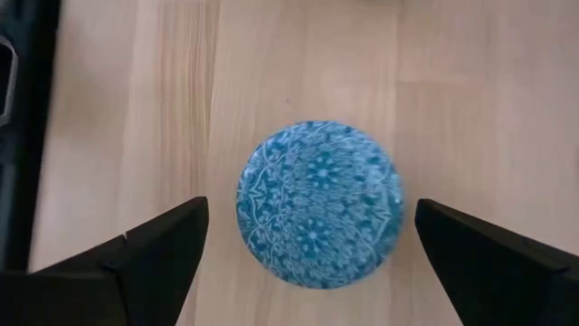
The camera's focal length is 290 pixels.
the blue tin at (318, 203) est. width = 2.3 in
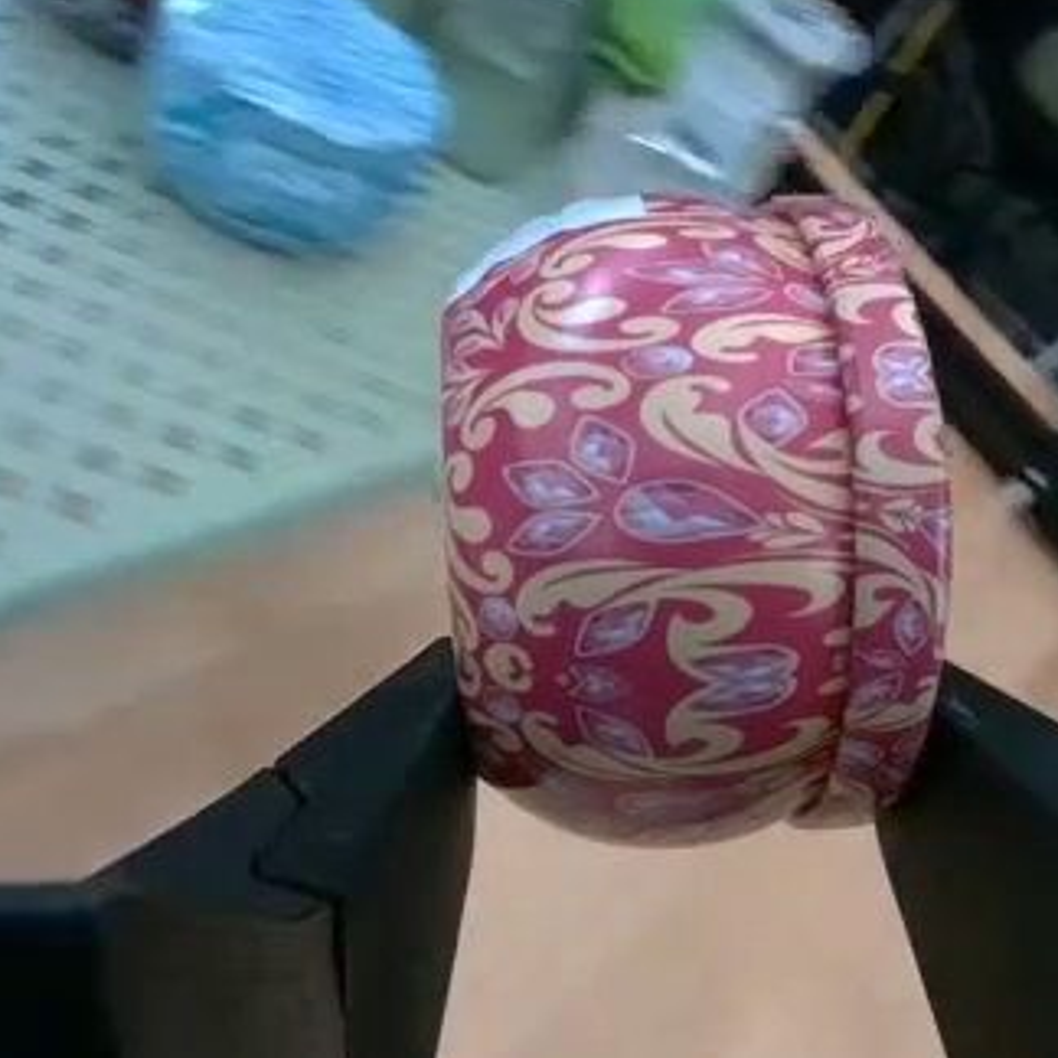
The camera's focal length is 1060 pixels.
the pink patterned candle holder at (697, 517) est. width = 1.6 in
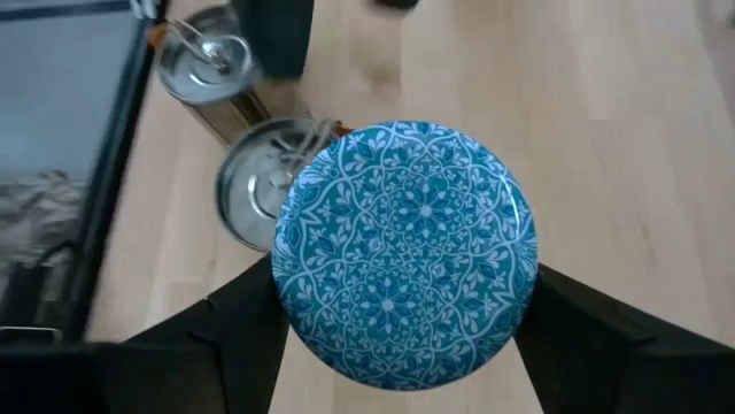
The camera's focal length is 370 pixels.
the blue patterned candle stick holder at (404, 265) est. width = 2.2 in
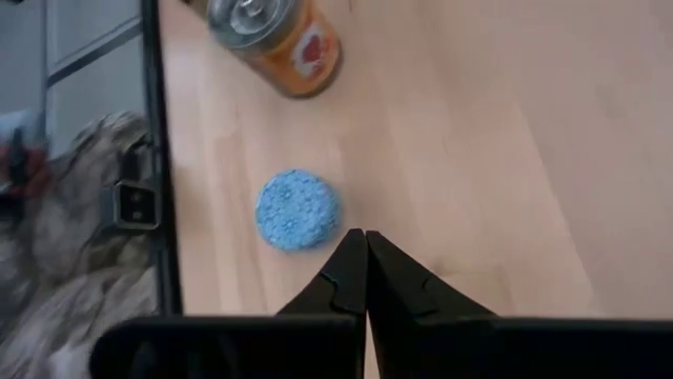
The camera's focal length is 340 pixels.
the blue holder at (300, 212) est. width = 2.6 in
